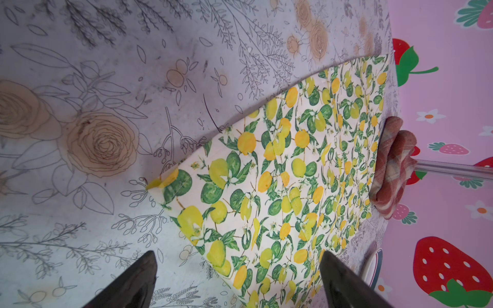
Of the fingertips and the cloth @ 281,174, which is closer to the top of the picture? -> The cloth @ 281,174
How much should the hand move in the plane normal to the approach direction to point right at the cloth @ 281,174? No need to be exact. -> 6cm to the right, 3cm down
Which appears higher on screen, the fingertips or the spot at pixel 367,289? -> The fingertips
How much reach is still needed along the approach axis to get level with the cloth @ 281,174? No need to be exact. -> Approx. 13cm
